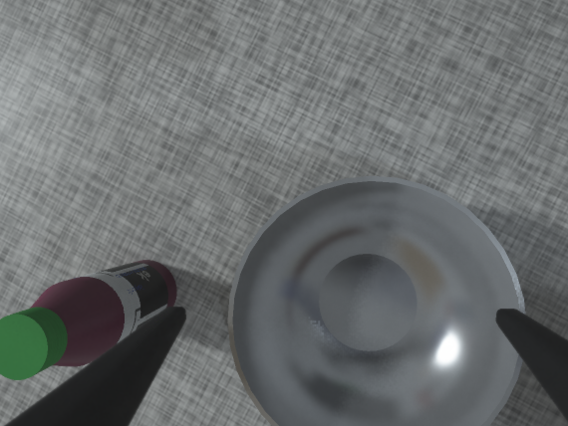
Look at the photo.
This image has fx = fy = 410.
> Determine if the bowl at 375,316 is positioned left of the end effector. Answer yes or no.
no
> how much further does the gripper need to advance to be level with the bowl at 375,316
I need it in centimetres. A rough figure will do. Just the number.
13
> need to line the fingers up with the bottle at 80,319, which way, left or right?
left
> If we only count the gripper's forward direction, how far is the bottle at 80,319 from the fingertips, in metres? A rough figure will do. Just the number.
0.06
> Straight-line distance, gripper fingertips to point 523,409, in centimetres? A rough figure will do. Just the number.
22
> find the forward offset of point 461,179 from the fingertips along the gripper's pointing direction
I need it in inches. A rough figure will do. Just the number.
6
